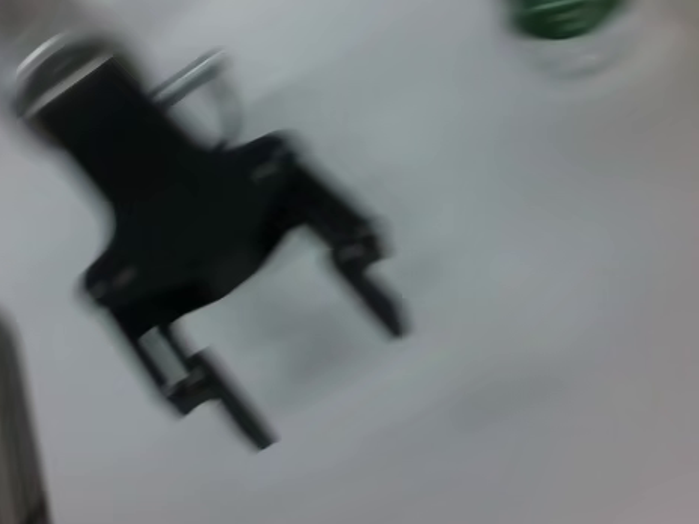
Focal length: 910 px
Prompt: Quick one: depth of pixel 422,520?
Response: About 35.6 cm

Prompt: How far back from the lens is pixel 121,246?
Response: About 31.8 cm

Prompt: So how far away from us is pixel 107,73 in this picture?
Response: About 34.0 cm

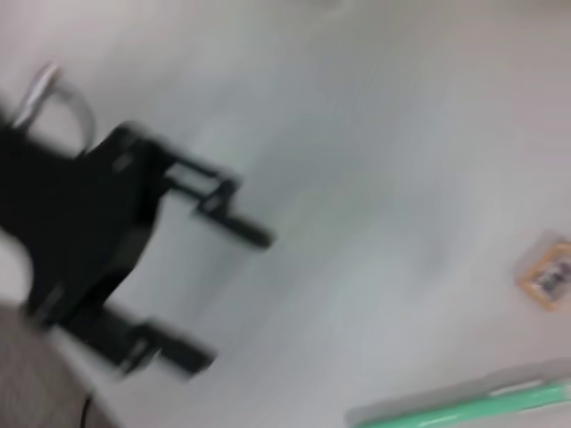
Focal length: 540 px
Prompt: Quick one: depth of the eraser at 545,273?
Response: About 27.7 cm

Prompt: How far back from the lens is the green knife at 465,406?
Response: About 28.9 cm

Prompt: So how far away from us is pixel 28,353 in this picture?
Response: About 114.9 cm

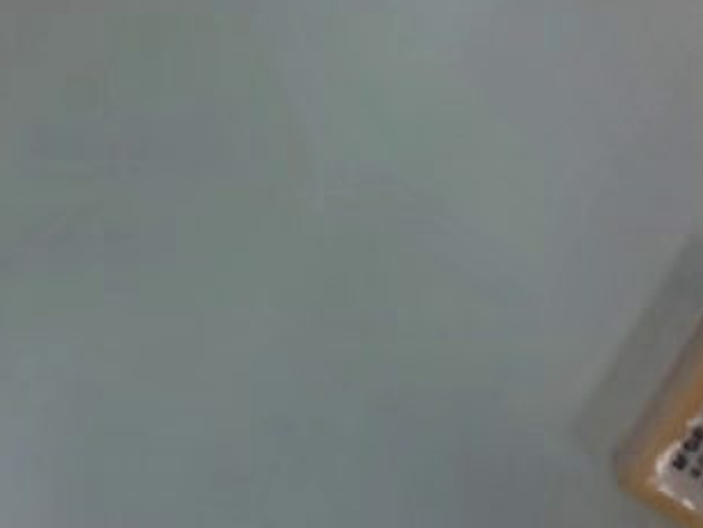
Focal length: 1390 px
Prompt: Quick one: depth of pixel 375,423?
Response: About 19.4 cm

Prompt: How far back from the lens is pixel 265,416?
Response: About 19.6 cm

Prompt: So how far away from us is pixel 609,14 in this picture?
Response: About 19.2 cm

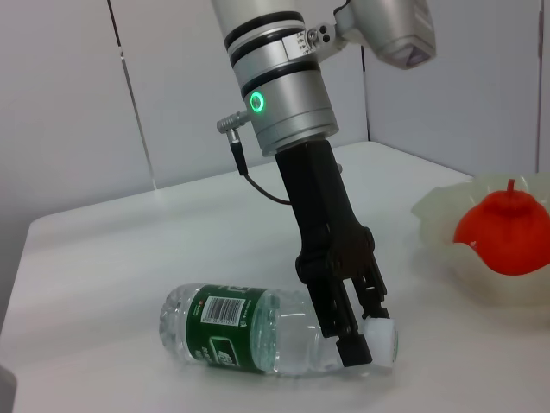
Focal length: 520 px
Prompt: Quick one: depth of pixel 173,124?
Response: About 88.7 cm

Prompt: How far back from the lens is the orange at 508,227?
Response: About 45.4 cm

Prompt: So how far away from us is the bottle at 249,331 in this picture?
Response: About 37.7 cm

